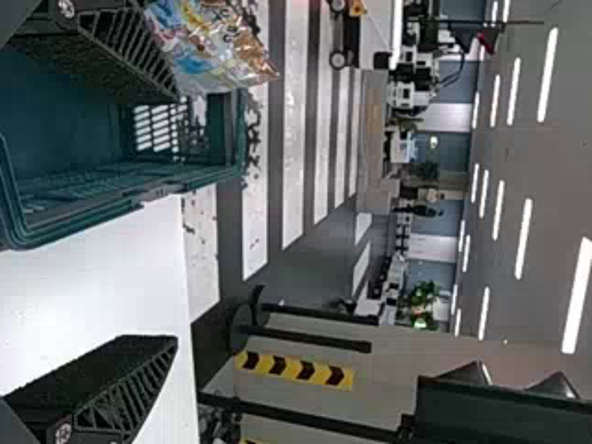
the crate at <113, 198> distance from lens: 0.3 meters
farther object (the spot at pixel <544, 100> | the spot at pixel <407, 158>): the spot at pixel <407, 158>
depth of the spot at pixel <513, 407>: 1.5 meters
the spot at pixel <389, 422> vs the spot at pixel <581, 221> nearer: the spot at pixel <389, 422>
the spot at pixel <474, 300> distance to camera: 9.5 meters
